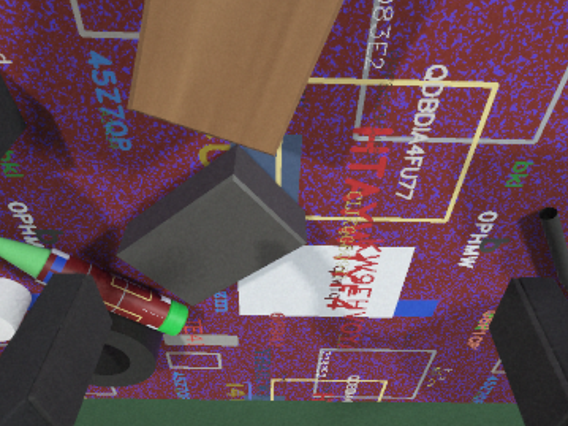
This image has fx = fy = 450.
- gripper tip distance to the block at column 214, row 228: 0.080 meters
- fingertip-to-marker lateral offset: left 0.084 meters
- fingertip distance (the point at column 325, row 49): 0.088 meters
